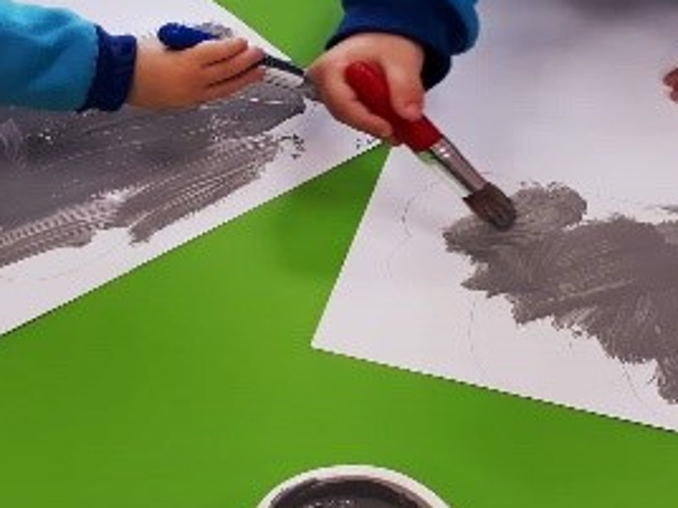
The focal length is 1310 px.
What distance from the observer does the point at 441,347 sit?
0.59 metres

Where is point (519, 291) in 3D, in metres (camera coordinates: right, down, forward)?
(0.08, 0.02, 0.62)

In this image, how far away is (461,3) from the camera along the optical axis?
2.30 ft

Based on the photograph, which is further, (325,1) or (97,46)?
(325,1)

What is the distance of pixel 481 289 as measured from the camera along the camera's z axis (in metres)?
0.62

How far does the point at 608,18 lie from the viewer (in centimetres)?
78

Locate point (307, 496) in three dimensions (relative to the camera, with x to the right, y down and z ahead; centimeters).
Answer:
(-1, 10, 52)

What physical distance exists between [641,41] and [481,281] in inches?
8.9

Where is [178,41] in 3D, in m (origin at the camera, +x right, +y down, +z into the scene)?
(-0.08, -0.11, 0.69)

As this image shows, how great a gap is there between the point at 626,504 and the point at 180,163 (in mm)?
280

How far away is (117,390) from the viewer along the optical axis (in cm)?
57

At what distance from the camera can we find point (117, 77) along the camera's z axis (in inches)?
26.2

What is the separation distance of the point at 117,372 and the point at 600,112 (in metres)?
0.31

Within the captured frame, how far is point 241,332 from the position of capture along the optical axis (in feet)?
1.95

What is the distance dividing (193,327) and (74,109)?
0.15m

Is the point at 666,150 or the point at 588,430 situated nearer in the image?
the point at 588,430

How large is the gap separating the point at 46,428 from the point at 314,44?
0.30 metres

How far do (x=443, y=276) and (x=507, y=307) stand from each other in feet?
0.11

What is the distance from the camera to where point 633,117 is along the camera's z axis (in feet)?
2.36

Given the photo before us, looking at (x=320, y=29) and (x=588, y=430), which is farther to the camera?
(x=320, y=29)

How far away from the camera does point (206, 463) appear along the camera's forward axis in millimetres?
544
